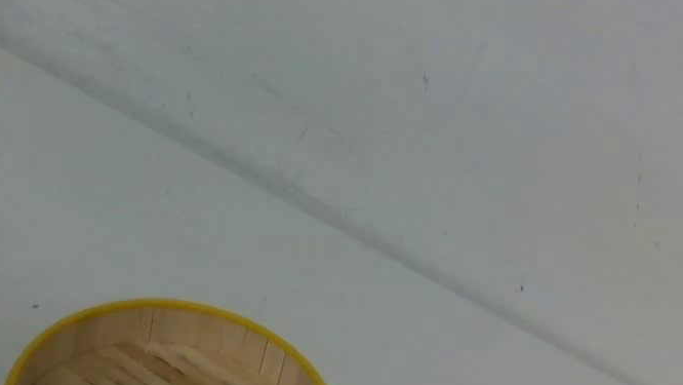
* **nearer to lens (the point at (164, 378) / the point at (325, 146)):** The point at (164, 378)
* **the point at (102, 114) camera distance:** 1068 millimeters
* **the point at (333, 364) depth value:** 770 millimeters
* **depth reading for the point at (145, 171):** 973 millimeters
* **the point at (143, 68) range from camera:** 1051 millimeters
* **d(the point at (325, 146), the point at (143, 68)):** 251 millimeters
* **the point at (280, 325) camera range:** 798 millimeters
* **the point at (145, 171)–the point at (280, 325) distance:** 272 millimeters
